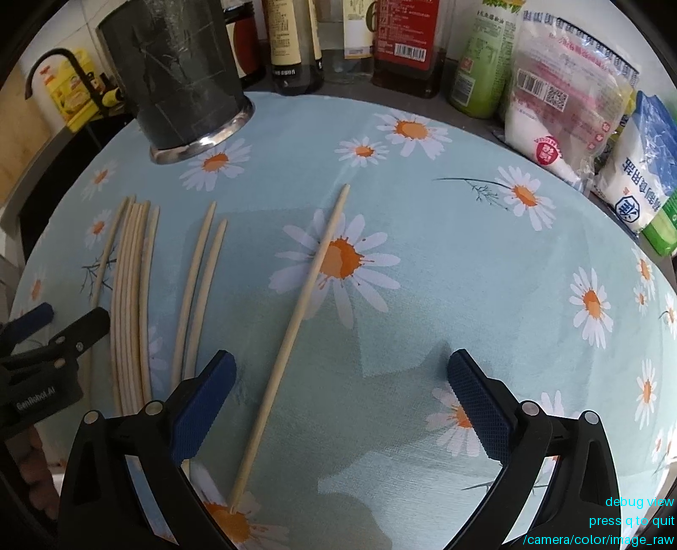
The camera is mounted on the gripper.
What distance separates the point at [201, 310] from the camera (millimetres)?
125
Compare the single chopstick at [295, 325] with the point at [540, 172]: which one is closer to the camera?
single chopstick at [295, 325]
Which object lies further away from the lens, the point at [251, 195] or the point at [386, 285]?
point at [251, 195]
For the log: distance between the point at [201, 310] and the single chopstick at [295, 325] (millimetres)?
53
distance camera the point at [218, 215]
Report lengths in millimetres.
151
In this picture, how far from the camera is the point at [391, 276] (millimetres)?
131
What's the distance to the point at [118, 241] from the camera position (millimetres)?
149
